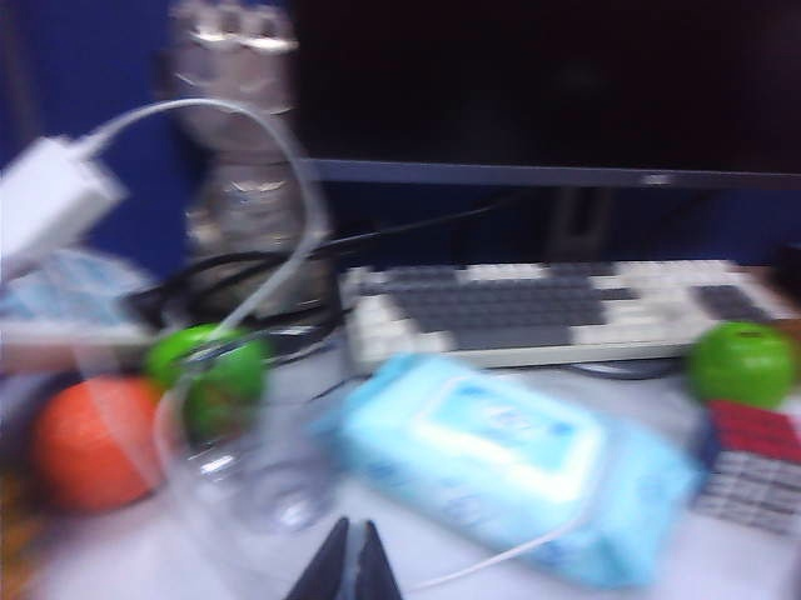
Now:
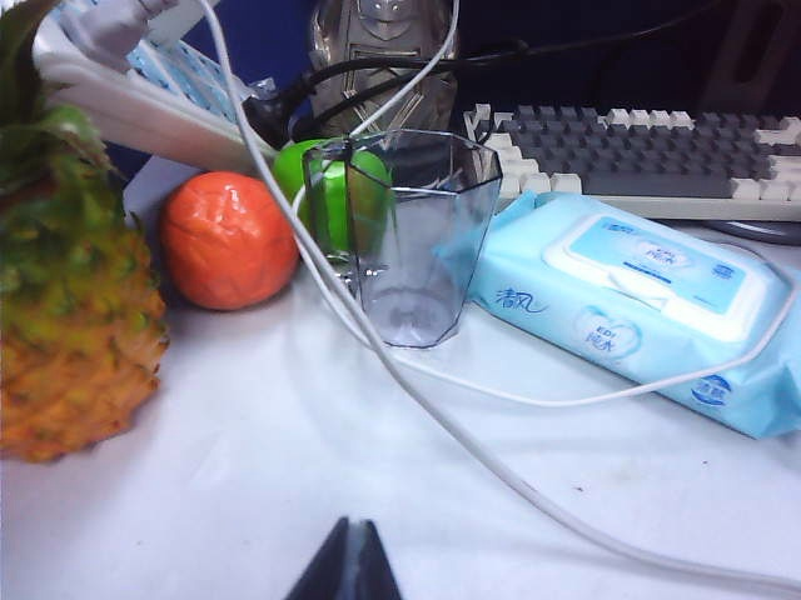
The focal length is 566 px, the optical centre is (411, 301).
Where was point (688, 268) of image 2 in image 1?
[530, 429]
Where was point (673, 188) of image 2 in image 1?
[522, 339]
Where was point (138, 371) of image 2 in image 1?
out of view
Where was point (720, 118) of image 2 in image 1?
[558, 267]
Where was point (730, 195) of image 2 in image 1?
[570, 342]
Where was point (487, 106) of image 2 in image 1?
[359, 270]
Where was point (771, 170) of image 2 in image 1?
[602, 316]
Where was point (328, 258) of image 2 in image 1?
[205, 444]
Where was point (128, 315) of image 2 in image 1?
out of view
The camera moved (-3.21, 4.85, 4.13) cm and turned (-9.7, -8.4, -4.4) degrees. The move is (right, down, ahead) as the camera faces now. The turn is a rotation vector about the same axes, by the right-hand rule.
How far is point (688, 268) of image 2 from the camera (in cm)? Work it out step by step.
In image 1: (530, 429)
Lens distortion: small
Corrected for the turn = (530, 429) rotated by (9.7, 8.4, 4.4) degrees = (609, 346)
Disparity in x = 609 − 688 = -79 px
Pixels from centre = 609 − 411 = 198 px
Depth = (focal length × move right − pixels from centre × move ahead) / disparity = (566 × (-3.21) − 198 × 4.13) / (-79) = (-1816.86 − 817.74) / (-79) = -2634.6 / (-79) = 33.3 cm
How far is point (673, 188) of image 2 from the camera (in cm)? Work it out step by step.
In image 1: (522, 339)
Lens distortion: small
Corrected for the turn = (522, 339) rotated by (9.7, 8.4, 4.4) degrees = (612, 255)
Disparity in y = 255 − 188 = 67 px
Pixels from centre = 255 − 301 = -46 px
Depth = (focal length × move down − pixels from centre × move ahead) / disparity = (566 × 4.85 − (-46) × 4.13) / 67 = (2745.1 − (-189.98)) / 67 = 2935.08 / 67 = 43.8 cm
